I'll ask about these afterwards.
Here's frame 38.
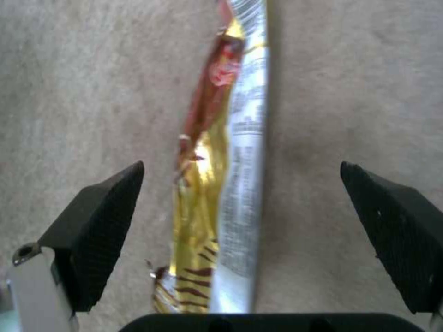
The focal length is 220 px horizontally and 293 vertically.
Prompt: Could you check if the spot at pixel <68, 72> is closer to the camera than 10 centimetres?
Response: No

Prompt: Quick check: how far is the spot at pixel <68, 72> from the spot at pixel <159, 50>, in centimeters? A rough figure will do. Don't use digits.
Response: Eight centimetres

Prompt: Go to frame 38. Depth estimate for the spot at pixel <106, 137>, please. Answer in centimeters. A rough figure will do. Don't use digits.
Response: Nineteen centimetres

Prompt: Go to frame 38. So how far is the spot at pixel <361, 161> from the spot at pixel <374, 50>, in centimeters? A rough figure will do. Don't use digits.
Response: Seven centimetres

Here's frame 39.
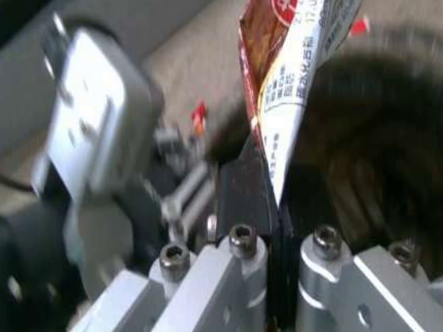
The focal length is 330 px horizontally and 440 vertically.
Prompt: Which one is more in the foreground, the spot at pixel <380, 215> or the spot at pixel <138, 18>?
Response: The spot at pixel <380, 215>

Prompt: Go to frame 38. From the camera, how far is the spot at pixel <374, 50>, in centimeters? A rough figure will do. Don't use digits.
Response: Eighteen centimetres

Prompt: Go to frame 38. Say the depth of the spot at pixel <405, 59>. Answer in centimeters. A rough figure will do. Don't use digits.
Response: Eighteen centimetres

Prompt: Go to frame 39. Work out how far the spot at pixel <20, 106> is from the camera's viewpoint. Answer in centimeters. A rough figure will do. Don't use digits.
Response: Eighty-one centimetres

